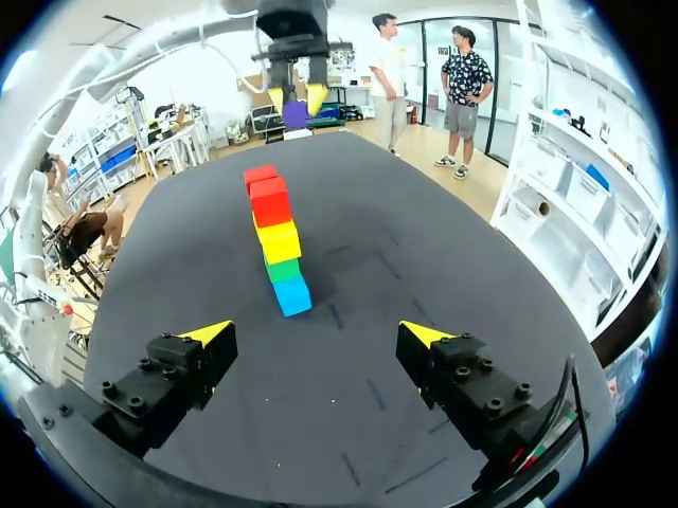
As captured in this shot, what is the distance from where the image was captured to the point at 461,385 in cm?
4.9

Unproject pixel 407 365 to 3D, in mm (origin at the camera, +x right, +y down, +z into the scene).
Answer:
(39, 56, 90)

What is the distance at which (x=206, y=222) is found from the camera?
14.32 inches

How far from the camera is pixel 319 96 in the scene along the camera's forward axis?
0.22 metres

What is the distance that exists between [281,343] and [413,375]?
145mm

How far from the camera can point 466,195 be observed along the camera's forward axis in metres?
1.68

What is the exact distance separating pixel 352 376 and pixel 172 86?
4.29 m

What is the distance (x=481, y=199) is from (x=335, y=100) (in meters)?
3.35

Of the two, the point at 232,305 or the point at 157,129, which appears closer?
the point at 232,305

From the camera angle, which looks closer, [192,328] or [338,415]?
[338,415]

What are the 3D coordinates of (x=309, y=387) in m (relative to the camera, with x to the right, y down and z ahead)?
(-0.013, 0.120, 0.165)

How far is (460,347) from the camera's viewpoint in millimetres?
63

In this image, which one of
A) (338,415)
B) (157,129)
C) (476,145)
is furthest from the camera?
(476,145)

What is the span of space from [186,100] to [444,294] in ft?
13.65

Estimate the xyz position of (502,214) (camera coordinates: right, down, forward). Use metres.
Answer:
(1.231, -0.232, 1.188)

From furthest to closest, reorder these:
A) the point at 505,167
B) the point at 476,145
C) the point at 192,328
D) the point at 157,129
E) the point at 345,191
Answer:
the point at 476,145
the point at 505,167
the point at 157,129
the point at 345,191
the point at 192,328

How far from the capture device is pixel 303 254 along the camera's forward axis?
11.14 inches

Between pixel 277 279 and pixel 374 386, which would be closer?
pixel 374 386

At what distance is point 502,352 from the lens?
154 mm

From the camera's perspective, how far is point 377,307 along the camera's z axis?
0.22 m

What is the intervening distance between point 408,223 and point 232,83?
4.03m

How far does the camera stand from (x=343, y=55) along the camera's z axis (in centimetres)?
298.4

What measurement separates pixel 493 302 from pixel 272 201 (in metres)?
0.26
